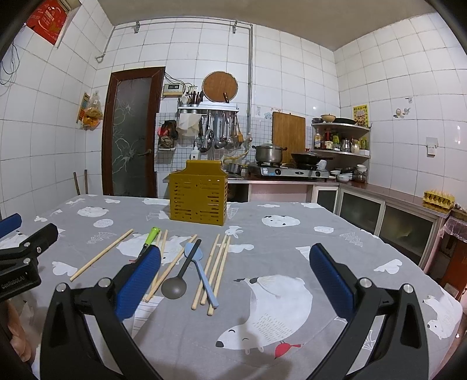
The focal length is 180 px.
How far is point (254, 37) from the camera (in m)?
1.562
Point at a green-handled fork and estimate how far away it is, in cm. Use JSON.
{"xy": [152, 237], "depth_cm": 35.1}
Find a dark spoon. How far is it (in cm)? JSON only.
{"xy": [179, 276], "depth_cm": 24.0}
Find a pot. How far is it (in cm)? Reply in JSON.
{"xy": [268, 153], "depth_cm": 148.3}
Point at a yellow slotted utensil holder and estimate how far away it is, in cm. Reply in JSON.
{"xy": [199, 200], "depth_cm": 46.0}
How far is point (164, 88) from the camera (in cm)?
148.1
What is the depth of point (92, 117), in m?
1.311
